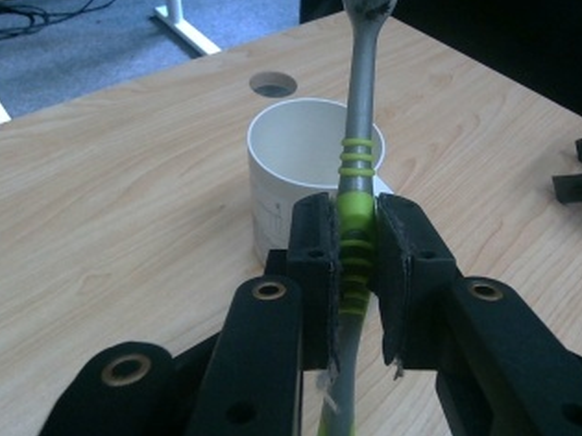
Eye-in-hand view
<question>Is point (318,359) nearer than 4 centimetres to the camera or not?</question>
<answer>No.</answer>
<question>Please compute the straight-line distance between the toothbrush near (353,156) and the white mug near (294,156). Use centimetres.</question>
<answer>Roughly 16.4 centimetres.</answer>
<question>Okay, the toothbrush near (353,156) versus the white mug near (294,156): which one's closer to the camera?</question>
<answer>The toothbrush.</answer>
